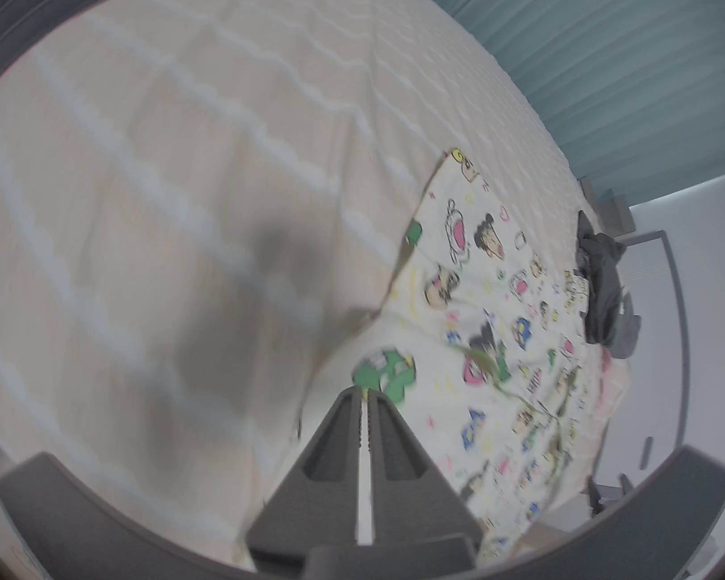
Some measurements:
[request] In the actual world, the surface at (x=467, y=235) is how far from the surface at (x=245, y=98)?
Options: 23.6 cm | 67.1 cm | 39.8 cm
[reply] 23.6 cm
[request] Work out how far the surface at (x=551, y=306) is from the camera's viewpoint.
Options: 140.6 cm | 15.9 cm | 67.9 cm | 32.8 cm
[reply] 32.8 cm
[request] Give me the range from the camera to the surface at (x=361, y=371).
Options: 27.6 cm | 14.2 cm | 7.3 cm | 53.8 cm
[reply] 14.2 cm
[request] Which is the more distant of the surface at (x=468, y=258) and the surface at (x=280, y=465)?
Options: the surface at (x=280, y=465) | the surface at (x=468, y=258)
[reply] the surface at (x=468, y=258)
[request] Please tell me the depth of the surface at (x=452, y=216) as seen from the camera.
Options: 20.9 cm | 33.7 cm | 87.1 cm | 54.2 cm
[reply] 20.9 cm
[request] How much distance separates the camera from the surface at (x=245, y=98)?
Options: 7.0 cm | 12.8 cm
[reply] 12.8 cm
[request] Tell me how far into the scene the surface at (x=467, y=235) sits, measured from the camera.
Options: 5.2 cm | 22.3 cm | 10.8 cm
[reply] 22.3 cm
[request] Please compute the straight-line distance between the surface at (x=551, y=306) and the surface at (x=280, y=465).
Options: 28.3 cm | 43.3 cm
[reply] 43.3 cm
